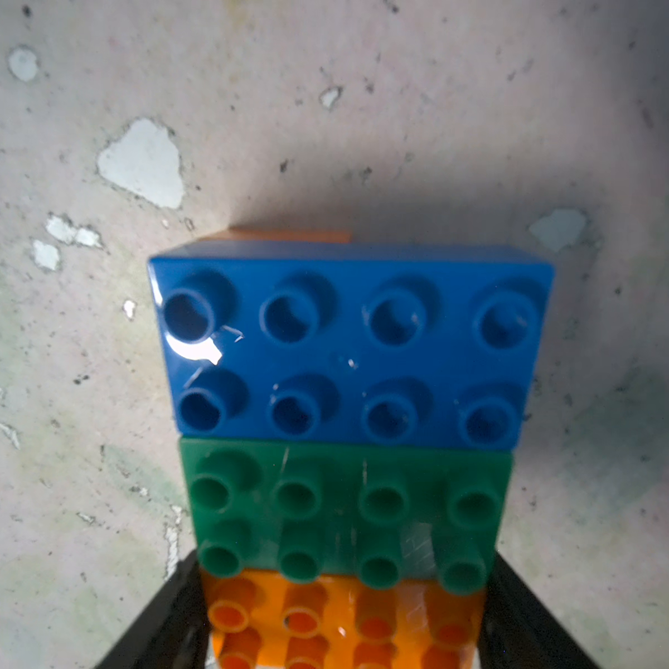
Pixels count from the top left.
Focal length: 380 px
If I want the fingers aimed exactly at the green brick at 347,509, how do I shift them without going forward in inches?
0.1 to the right, then 1.1 up

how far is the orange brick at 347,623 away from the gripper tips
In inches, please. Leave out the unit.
0.5

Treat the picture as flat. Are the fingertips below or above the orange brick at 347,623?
above

